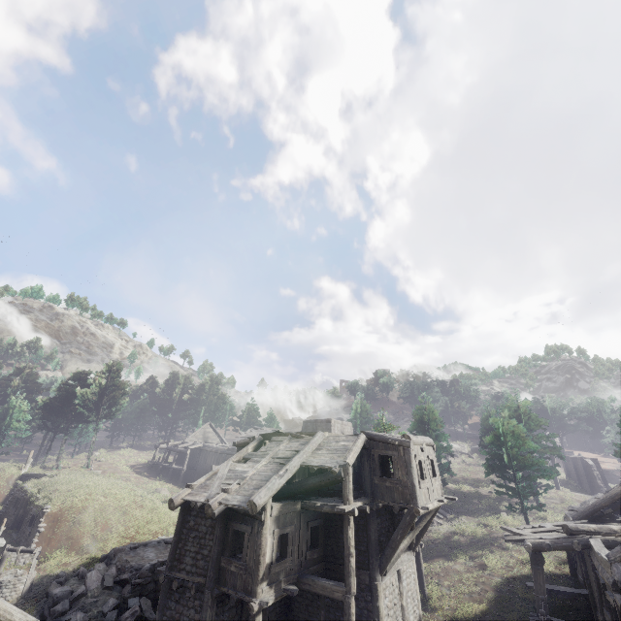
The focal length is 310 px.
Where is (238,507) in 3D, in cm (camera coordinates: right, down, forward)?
(-289, 790, 1243)

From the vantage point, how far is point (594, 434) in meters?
68.2

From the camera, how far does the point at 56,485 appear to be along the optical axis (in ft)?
80.2

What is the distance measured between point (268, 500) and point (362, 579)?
5904mm

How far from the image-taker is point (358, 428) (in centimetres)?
5397

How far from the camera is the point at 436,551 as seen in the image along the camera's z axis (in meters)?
23.3

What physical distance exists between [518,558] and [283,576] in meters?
18.8

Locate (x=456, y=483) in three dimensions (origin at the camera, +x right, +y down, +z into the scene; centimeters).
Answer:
(2044, 2425, 4347)

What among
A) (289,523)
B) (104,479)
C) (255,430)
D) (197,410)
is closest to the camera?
(289,523)

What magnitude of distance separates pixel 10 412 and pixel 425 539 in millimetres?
56745

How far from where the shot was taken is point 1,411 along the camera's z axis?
4444cm

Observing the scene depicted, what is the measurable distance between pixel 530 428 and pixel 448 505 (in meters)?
12.7

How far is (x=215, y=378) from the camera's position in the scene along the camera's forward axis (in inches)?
2650

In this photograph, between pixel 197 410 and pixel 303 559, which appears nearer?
pixel 303 559

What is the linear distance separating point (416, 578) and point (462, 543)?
10368mm

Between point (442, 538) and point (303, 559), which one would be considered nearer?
point (303, 559)

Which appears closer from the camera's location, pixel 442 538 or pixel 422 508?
pixel 422 508

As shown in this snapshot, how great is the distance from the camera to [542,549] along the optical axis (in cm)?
1395

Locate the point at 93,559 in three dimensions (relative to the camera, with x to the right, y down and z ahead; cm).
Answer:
(-1443, 1656, 2066)

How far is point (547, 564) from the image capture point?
20.9m

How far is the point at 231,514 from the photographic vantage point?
43.8ft

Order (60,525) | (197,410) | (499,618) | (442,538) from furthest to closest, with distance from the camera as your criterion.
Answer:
(197,410) > (442,538) > (60,525) > (499,618)

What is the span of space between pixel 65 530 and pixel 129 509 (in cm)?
413
